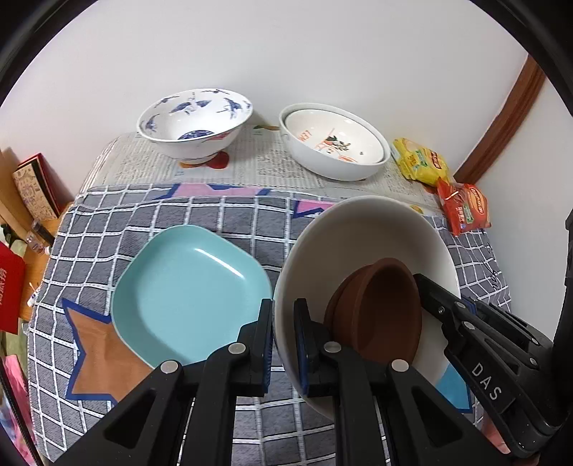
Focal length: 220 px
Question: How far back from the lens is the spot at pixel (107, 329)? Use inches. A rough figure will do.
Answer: 7 inches

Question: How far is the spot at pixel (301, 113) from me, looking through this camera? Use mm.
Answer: 357 millimetres

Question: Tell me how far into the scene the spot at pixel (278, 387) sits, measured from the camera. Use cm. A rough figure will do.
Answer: 19 centimetres

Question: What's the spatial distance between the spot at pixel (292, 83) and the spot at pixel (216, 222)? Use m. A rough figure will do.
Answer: 0.31 metres

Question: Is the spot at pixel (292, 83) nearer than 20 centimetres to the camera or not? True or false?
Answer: false

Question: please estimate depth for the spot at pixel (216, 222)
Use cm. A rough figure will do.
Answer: 26 centimetres

